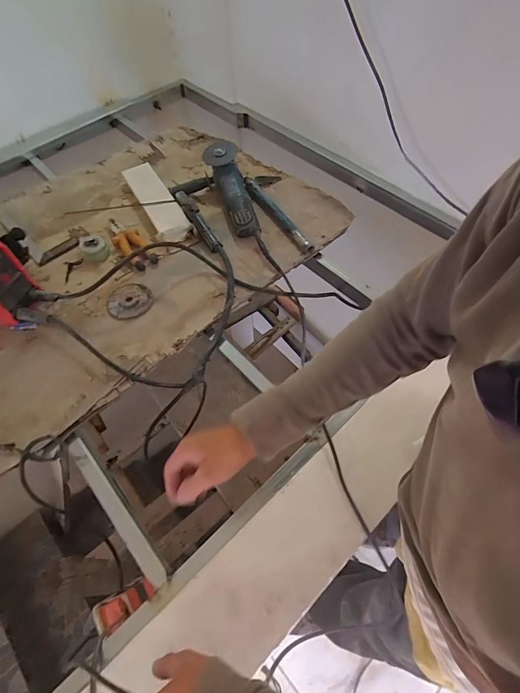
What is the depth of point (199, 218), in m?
0.854
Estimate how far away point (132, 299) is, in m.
0.772
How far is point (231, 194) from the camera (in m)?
0.835
